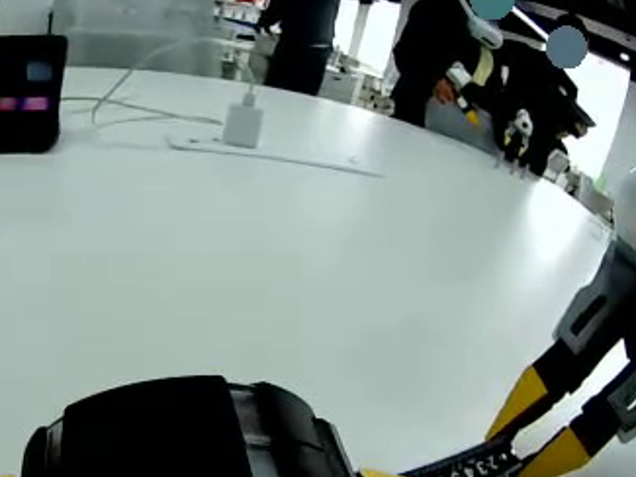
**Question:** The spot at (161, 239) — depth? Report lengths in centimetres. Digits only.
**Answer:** 27.6

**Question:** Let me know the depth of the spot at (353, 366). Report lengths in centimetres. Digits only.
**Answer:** 23.0

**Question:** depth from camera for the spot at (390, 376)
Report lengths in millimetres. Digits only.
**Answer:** 233

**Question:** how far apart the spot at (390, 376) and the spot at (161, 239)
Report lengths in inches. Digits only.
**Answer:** 7.0

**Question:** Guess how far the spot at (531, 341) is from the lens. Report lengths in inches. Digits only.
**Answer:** 13.2

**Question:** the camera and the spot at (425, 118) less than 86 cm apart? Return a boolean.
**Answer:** false

